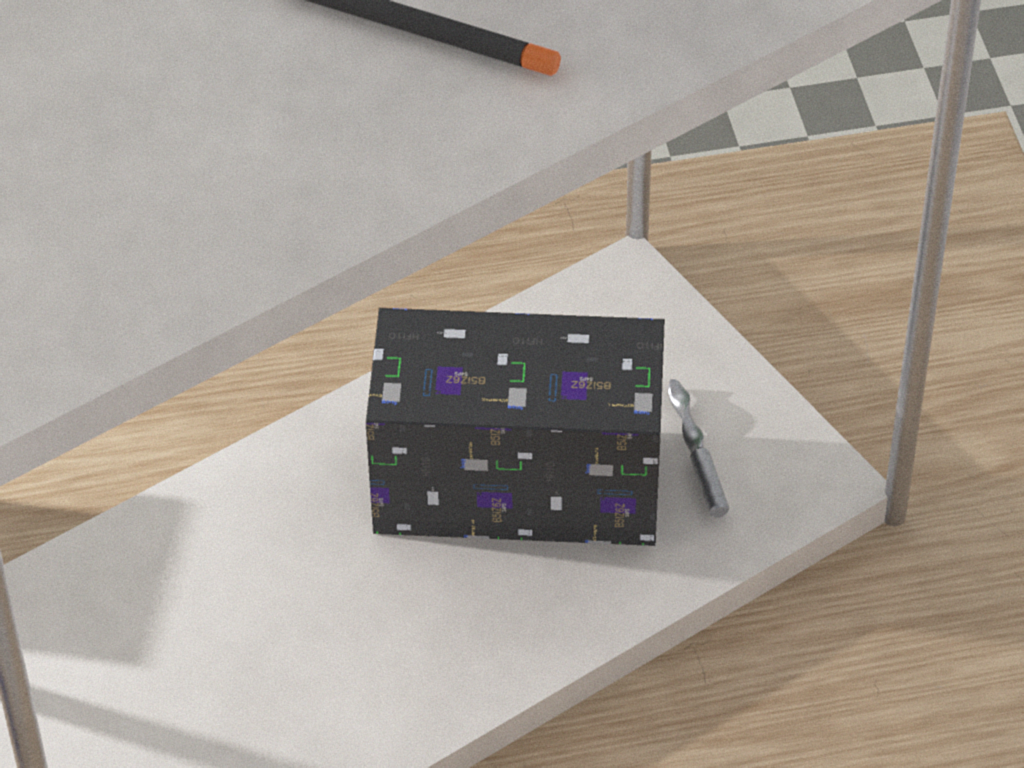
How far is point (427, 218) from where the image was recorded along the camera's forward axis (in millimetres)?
1019

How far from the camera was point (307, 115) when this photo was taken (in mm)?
1050

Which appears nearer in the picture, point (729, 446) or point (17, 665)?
point (17, 665)

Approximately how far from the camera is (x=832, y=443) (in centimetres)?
135.6

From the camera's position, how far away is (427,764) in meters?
1.250

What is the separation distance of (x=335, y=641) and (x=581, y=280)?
0.227 meters

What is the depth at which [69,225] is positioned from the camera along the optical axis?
1018mm

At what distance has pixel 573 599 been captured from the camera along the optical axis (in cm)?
130.2

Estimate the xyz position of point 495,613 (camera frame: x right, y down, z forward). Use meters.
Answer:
(-0.007, 0.096, 1.298)

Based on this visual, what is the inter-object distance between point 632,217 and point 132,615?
0.303 meters

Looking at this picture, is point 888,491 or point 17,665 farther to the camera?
point 888,491

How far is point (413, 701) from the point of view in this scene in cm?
127.0

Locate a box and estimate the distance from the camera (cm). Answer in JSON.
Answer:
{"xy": [515, 426], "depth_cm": 126.5}

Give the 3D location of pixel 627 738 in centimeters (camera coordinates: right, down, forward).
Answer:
(4.8, 14.6, 127.8)

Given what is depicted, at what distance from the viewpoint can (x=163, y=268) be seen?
39.59 inches

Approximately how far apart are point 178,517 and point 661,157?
1.344 m

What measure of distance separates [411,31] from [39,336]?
178 mm

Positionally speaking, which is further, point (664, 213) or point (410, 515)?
point (664, 213)
